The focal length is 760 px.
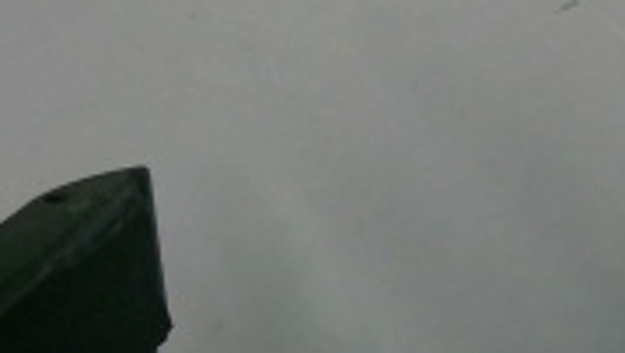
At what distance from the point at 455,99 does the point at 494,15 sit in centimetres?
2.2

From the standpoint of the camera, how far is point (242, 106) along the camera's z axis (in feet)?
0.52

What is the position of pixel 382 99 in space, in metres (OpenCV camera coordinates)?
(0.014, -0.015, 0.150)

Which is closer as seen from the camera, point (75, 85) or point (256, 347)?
point (256, 347)

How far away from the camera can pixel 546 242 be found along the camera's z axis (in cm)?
13.0

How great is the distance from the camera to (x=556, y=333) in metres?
0.12

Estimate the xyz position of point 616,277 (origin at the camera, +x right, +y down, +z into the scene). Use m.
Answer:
(0.052, 0.018, 0.124)

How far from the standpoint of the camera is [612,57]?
0.472 ft

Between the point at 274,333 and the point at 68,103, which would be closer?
the point at 274,333

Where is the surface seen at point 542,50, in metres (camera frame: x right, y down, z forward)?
(0.047, -0.025, 0.148)

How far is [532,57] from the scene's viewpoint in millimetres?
147

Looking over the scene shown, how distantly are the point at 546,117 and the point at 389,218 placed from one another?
0.119 ft

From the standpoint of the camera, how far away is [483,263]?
0.13 m

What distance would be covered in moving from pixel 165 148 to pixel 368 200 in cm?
4.4

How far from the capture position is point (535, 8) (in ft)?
0.50

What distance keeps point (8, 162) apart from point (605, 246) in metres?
0.12

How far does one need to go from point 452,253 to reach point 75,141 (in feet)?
0.26

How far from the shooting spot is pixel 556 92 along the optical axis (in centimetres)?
14.3

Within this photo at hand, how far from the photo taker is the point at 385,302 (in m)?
0.13
